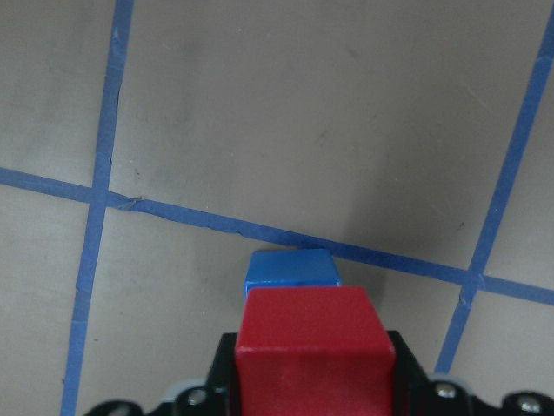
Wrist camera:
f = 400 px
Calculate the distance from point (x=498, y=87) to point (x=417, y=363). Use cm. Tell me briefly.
17.8 centimetres or so.

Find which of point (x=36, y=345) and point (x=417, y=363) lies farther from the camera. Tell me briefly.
Point (x=36, y=345) is the farther one.

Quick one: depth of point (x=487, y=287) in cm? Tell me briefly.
Somewhere near 25.5 centimetres.

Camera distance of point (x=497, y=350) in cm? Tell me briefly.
The camera is 26.3 centimetres from point (x=497, y=350).

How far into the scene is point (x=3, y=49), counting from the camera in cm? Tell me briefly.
It's 22.9 centimetres away.

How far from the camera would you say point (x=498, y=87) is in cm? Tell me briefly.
Its depth is about 23.1 centimetres.

